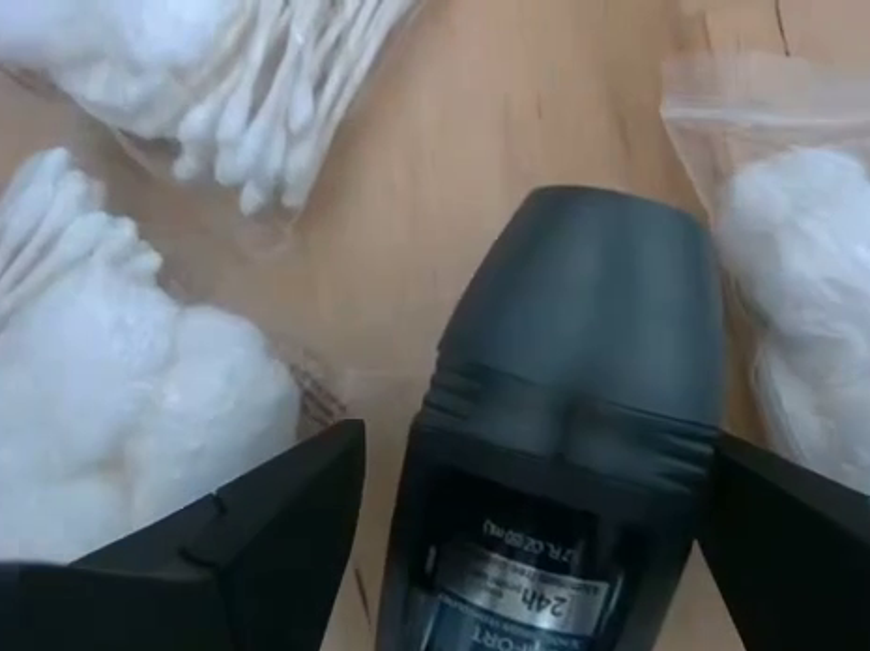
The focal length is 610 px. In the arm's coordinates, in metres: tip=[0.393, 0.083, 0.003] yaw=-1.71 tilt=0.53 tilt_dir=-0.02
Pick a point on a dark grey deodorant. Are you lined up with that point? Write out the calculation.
Dark grey deodorant: at (562, 391)
Going straight down, the gripper lands at: (535, 443)
Gap right in the picture ≈ 0.003 m
Gap up in the picture ≈ 0.006 m
Picture right, in the arm's axes = (cos(yaw), sin(yaw)) = (cos(-1.71), sin(-1.71)) = (-0.139, -0.990)
Picture up, in the arm's axes = (-sin(yaw), cos(yaw)) = (0.990, -0.139)
Move = gap right × picture right + gap up × picture up = 0.003 × (-0.139, -0.990) + 0.006 × (0.990, -0.139) = (0.006, -0.004) m
Goal = tip + move = (0.393, 0.083) + (0.006, -0.004) = (0.399, 0.079) m
Length of the move = √(0.006² + (-0.004)²) = 0.007 m
Lined up (within 0.02 m)? 0.007 < 0.02, so yes
